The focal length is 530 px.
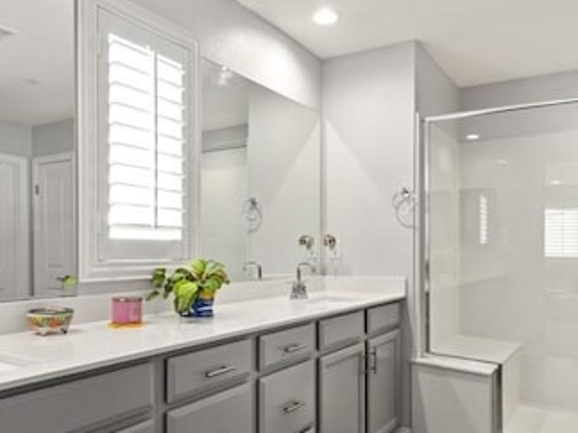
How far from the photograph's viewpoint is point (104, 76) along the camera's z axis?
2.12 m

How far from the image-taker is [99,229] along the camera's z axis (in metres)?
2.07

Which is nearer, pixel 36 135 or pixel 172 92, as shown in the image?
pixel 36 135

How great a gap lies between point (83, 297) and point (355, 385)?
137 centimetres

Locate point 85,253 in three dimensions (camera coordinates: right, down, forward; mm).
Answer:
(-777, 145, 2013)

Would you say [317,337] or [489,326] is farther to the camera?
[489,326]

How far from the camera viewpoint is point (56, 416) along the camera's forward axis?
119 cm

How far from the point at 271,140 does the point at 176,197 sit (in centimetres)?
86

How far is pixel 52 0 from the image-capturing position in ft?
6.33

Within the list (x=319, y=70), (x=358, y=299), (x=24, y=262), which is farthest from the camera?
(x=319, y=70)

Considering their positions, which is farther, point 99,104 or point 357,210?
point 357,210

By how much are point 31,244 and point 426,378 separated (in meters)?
2.29

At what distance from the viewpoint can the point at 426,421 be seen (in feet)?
10.0

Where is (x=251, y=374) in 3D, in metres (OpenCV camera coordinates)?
(-0.13, 0.57, 1.84)

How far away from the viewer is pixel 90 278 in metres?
2.02

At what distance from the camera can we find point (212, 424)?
164cm

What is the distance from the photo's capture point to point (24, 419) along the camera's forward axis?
1.13 metres

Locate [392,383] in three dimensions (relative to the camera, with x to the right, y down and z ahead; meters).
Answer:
(0.61, 0.99, 3.05)

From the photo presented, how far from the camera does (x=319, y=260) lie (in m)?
3.47

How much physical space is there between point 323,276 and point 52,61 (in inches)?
82.3

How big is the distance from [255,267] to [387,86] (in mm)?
1437

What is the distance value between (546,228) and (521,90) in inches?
56.5

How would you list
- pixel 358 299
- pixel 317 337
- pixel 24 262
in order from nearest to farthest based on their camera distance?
pixel 24 262
pixel 317 337
pixel 358 299
